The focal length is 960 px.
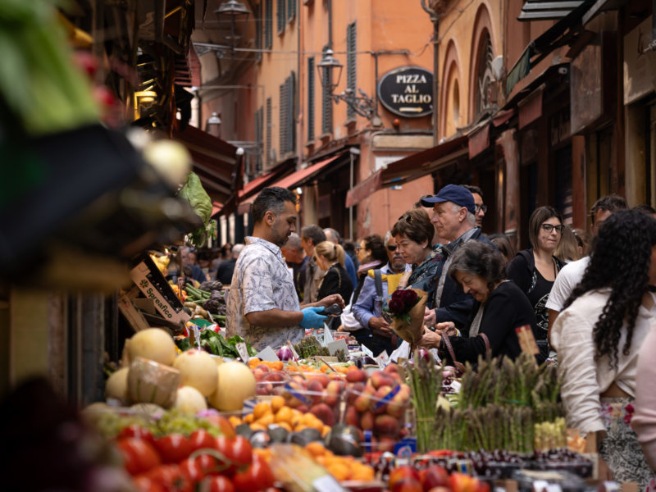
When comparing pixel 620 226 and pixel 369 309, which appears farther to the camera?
pixel 369 309

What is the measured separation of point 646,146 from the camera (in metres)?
10.9

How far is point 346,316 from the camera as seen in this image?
30.7 feet

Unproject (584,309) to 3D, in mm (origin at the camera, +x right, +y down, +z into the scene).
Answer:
(1173, 291, 4385)

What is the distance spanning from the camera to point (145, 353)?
3834mm

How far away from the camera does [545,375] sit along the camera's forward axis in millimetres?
4131

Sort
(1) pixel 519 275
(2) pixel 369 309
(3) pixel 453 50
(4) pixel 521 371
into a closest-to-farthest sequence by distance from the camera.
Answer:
1. (4) pixel 521 371
2. (1) pixel 519 275
3. (2) pixel 369 309
4. (3) pixel 453 50

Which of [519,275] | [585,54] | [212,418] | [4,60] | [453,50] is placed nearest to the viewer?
[4,60]

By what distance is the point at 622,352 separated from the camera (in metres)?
4.30

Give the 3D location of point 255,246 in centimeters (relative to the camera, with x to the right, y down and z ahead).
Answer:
(-49, 0, 657)

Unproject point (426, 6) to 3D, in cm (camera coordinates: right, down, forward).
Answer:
(233, -565, 2261)

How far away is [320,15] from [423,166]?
13730 mm

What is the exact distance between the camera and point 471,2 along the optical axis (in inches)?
727

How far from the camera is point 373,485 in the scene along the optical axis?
10.1 ft

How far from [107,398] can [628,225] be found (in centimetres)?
241

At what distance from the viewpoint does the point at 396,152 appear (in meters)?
23.8

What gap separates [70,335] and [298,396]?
1.22 meters

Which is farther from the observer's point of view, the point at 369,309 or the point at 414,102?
the point at 414,102

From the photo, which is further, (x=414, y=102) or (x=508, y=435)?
(x=414, y=102)

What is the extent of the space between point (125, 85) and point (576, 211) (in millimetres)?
9137

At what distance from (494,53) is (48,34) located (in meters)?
15.7

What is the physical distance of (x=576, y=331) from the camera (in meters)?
4.37

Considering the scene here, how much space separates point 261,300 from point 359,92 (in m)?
17.5
